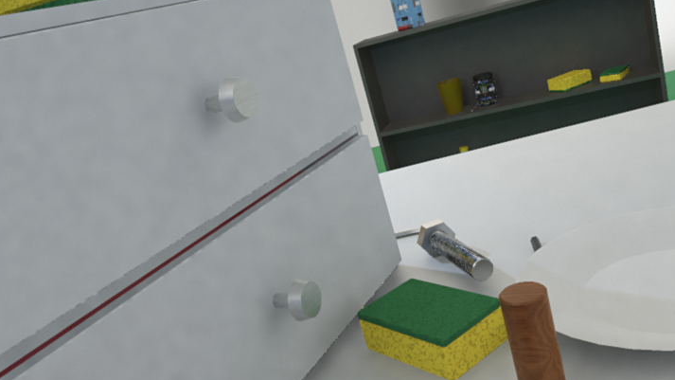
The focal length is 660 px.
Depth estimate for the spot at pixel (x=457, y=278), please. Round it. 22 in.
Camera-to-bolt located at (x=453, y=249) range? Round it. 22 in.
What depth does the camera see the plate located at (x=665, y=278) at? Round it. 18 in.
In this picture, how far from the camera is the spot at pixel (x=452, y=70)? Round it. 88 in.
